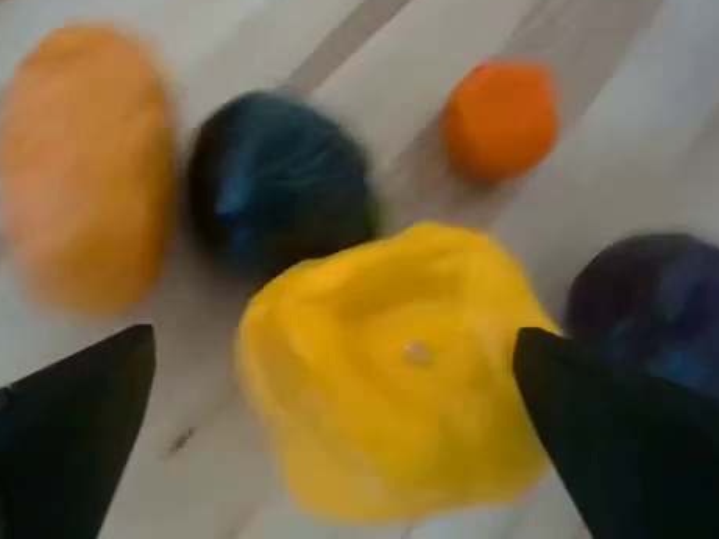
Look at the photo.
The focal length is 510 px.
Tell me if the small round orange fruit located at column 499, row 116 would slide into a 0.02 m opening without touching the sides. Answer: No.
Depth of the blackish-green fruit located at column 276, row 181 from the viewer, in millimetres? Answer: 135
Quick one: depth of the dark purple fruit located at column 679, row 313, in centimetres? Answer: 15
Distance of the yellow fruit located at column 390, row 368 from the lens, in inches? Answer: 4
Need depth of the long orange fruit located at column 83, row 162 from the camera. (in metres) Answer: 0.13
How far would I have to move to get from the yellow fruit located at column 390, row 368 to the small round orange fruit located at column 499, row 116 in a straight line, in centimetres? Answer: 11
